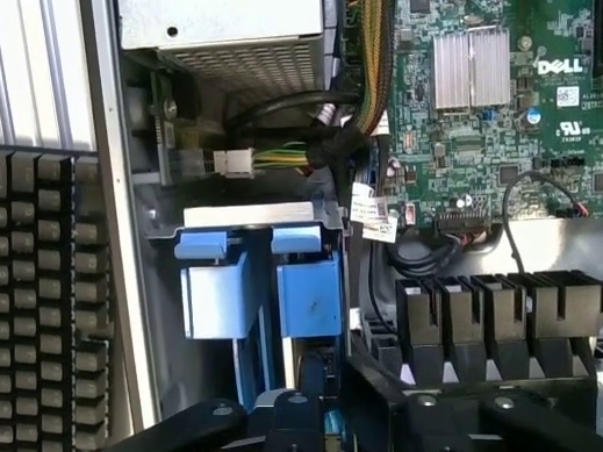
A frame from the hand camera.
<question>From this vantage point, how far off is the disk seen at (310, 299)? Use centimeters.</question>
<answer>About 16.0 cm.</answer>
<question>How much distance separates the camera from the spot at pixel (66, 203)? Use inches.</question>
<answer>11.5 in or so.</answer>
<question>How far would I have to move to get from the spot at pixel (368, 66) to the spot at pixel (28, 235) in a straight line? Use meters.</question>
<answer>I'd say 0.237 m.</answer>
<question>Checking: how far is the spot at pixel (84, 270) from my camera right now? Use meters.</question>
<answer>I'd estimate 0.294 m.</answer>
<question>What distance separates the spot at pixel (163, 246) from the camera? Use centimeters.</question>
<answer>Depth: 16.3 cm.</answer>
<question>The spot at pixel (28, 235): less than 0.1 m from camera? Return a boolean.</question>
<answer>False</answer>
